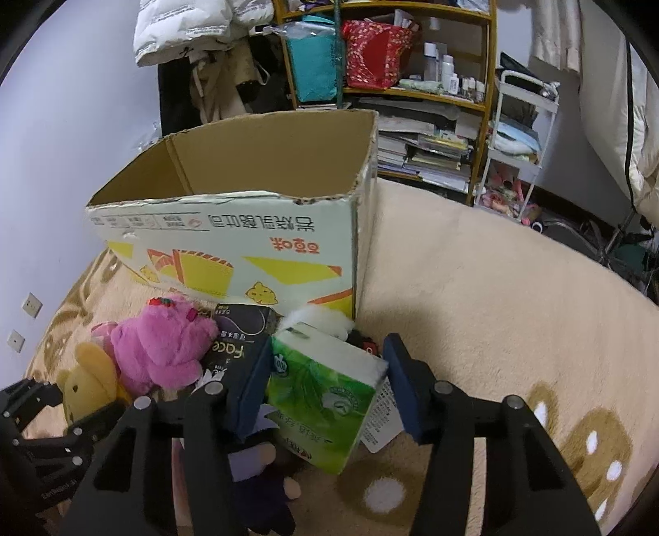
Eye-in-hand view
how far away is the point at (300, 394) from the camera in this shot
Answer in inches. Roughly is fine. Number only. 4
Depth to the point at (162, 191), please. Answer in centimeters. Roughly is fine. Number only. 25
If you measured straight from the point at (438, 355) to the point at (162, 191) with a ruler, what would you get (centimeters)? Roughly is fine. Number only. 33
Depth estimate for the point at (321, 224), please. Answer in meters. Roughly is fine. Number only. 0.11
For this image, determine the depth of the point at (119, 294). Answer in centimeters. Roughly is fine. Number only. 23
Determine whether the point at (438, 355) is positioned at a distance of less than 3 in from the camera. No.
